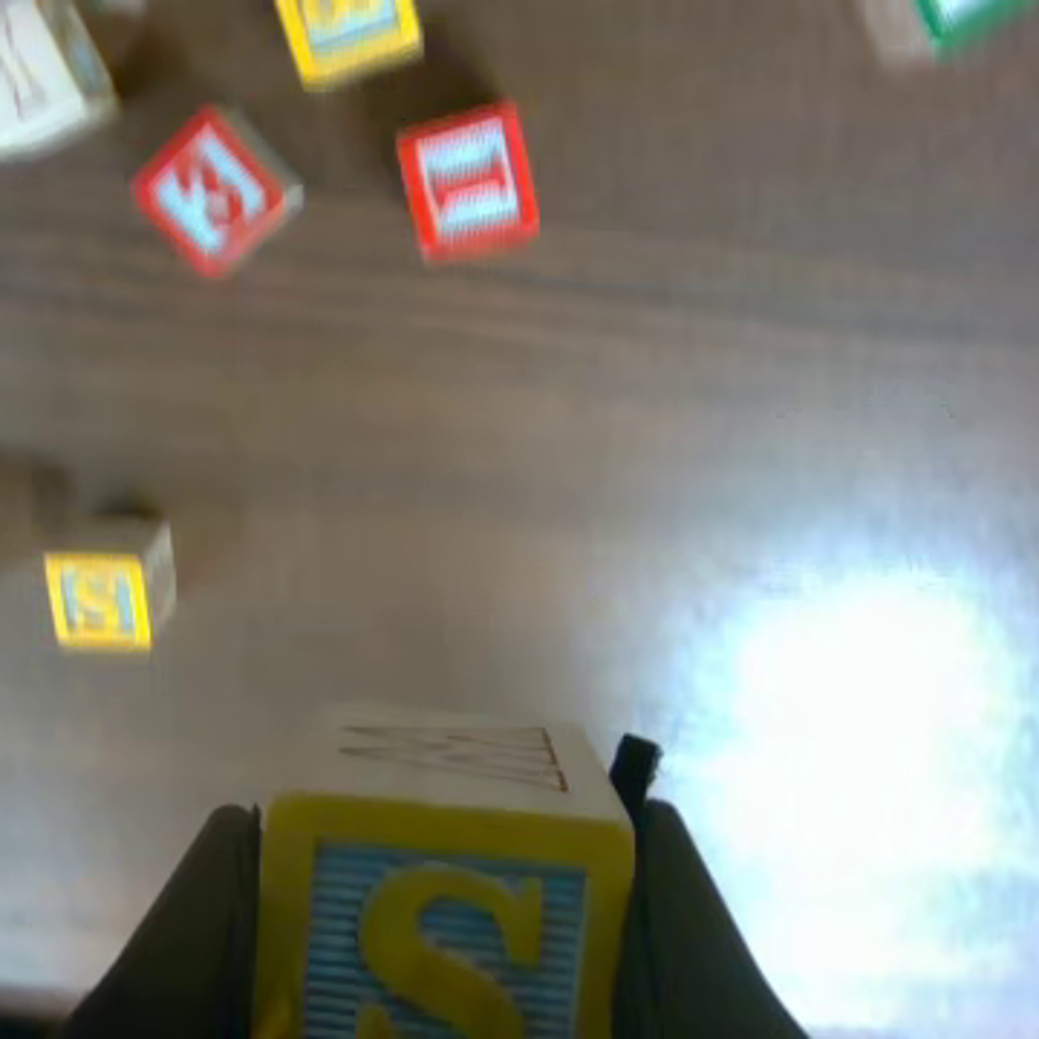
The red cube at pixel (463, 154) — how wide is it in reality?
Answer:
1.2 in
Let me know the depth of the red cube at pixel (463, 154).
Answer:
9.1 in
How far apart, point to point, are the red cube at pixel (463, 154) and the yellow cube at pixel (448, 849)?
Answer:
7.8 in
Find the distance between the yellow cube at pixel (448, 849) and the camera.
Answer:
2.9 in
